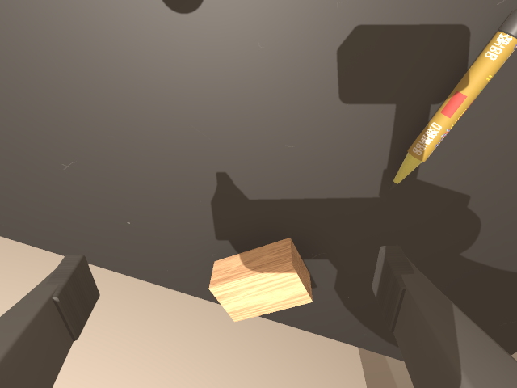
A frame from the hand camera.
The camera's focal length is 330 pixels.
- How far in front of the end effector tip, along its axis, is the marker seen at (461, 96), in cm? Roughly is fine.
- approx. 14 centimetres
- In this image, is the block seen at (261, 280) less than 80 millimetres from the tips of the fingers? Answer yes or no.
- no
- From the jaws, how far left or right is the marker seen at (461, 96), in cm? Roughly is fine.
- right by 15 centimetres
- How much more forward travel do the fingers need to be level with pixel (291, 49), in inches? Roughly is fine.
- approx. 6 inches
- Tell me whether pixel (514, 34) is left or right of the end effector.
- right
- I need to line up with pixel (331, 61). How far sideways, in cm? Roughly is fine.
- right by 6 centimetres
